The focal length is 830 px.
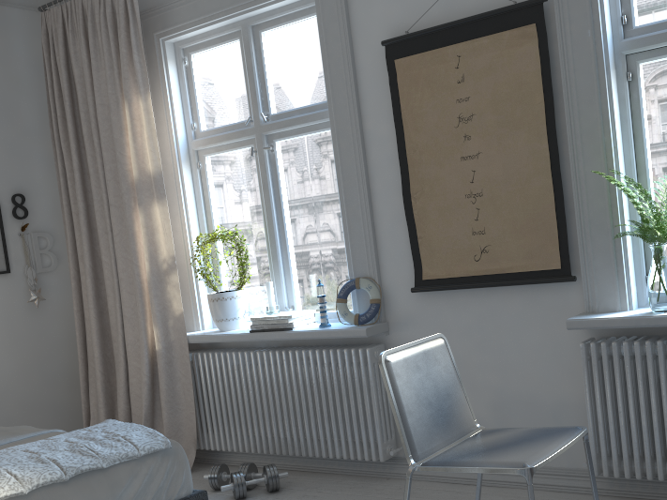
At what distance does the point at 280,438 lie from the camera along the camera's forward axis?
14.0 feet

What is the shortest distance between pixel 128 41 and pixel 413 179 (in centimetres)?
180

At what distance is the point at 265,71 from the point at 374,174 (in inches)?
36.1

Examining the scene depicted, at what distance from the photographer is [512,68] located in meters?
3.41

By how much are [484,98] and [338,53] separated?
815 mm

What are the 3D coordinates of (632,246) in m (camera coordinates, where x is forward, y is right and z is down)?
(3.27, 1.20, -0.02)

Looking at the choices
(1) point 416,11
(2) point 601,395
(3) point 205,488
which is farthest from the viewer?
(3) point 205,488

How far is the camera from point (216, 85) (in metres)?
4.64

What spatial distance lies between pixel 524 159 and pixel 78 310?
2.79 m

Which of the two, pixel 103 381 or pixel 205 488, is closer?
pixel 205 488

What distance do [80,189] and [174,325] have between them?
0.96 meters

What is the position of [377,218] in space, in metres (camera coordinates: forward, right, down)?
(3.92, 0.21, -0.15)

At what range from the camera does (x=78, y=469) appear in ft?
8.69

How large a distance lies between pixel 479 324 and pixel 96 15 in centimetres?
268

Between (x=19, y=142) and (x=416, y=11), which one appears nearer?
(x=416, y=11)

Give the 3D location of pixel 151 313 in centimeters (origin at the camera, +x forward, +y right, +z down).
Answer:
(462, -99, 35)

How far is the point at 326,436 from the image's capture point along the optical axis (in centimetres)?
403

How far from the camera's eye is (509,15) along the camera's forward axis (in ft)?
11.1

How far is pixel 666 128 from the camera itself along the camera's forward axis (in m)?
3.21

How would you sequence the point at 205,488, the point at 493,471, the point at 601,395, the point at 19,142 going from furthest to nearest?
the point at 19,142
the point at 205,488
the point at 601,395
the point at 493,471

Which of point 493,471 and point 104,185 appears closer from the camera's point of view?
point 493,471

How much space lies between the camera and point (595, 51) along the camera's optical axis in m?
3.21

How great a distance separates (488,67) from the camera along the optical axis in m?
3.47
